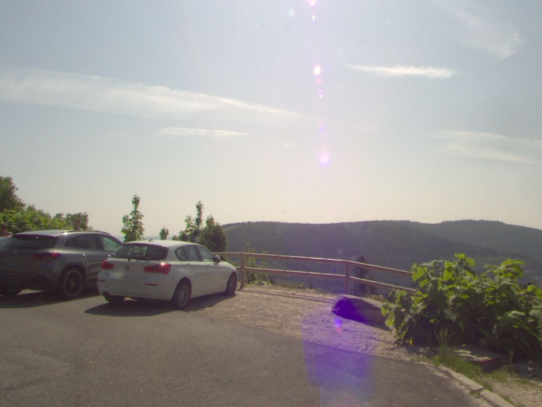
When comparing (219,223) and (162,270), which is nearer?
(162,270)

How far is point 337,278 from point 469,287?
6.78 meters

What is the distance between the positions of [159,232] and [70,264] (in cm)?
1314

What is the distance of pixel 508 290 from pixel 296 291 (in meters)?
7.89

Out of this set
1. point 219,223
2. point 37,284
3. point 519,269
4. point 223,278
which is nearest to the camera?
point 519,269

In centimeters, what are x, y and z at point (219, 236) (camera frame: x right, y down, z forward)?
(-249, 157, 2108)

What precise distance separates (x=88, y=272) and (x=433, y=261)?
8.40m

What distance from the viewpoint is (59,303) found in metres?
9.56

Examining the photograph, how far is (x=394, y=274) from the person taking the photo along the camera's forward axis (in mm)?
11429

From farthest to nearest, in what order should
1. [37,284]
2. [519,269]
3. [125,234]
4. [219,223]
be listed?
[125,234], [219,223], [37,284], [519,269]

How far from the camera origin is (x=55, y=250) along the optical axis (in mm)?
10177

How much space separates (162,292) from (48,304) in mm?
2519

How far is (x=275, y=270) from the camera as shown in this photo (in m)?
13.1

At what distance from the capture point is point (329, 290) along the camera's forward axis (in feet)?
41.1

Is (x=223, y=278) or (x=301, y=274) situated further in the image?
(x=301, y=274)

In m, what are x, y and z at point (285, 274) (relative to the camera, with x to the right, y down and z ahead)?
(0.48, 2.11, 12.94)

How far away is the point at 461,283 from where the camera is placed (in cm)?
628

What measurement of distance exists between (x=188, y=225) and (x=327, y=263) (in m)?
10.1

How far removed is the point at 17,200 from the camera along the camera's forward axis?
29.2 meters

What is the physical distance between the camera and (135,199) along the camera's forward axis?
79.3 feet

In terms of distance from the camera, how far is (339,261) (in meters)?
12.3

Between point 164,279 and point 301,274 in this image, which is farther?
point 301,274

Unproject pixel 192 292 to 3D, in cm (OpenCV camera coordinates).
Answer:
(-176, 196, 982)
